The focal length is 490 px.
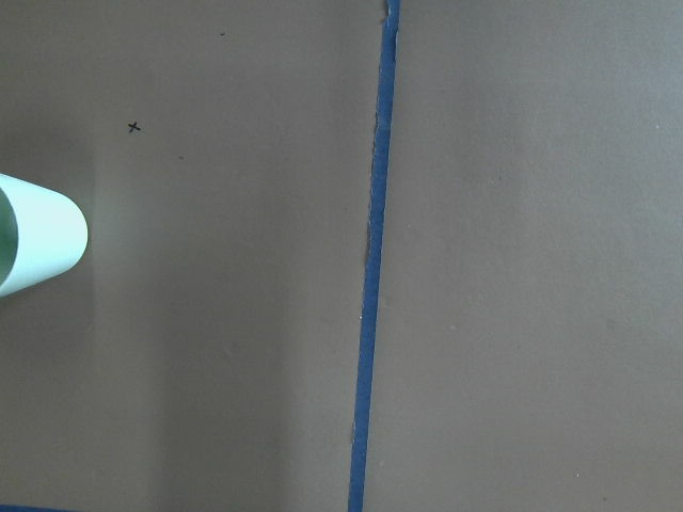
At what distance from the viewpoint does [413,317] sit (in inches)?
12.93

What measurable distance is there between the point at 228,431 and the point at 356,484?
94 mm

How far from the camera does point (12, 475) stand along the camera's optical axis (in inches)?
13.44

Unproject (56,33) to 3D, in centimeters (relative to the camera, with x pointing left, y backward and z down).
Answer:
(18.9, -32.4, -14.6)

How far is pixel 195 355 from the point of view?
1.095ft

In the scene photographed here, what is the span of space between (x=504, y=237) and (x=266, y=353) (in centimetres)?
17.6

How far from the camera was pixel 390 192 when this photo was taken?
0.324 metres

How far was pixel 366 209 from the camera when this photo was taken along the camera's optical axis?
0.326 meters

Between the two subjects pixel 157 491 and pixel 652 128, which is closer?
pixel 652 128

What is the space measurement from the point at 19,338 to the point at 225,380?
0.144 m

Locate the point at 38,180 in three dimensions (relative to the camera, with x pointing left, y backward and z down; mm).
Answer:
(204, -330, -49)

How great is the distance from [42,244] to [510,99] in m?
0.292

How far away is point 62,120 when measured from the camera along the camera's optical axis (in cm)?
32.8

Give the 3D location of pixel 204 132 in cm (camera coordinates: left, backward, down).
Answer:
(9.1, -32.6, -8.0)

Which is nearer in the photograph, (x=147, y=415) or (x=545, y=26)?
(x=545, y=26)

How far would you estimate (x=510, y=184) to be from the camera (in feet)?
1.057

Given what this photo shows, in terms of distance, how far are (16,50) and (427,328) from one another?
330mm

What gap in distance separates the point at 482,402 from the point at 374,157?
179mm

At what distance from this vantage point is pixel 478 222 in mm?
324

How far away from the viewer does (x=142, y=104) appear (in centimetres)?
32.6

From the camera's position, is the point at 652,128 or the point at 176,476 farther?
the point at 176,476
